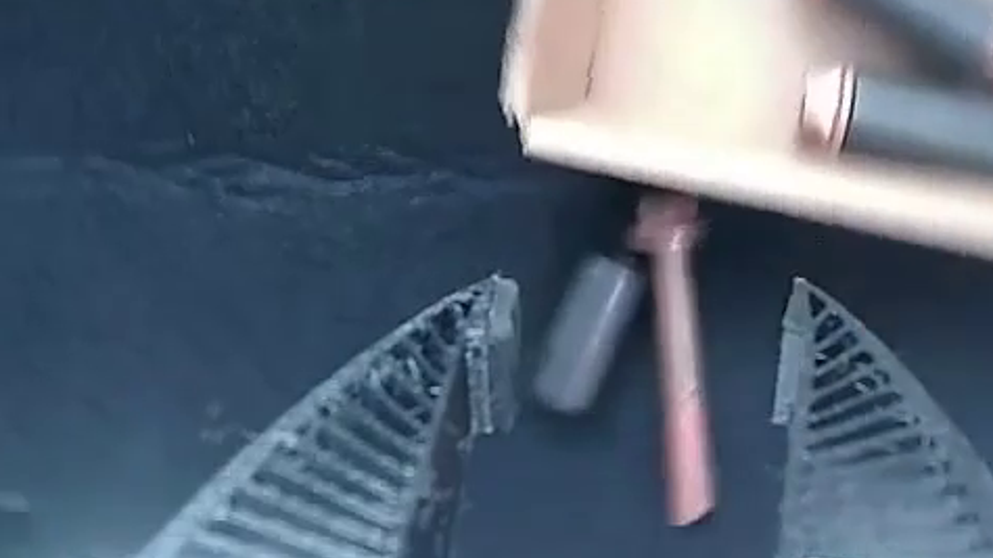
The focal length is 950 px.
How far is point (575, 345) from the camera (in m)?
0.224
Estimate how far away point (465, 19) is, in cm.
23.6
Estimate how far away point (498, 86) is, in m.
0.236
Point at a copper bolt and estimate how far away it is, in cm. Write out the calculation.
Location: (663, 230)
Edges: (662, 192), (682, 526)
Size in the image = sqrt((682 - 662)**2 + (526 - 192)**2) = 335 px
True size ~ 7.9 cm
Distance from the camera = focal length * true size / size in the image = 950 * 7.9 / 335 = 22.4 cm
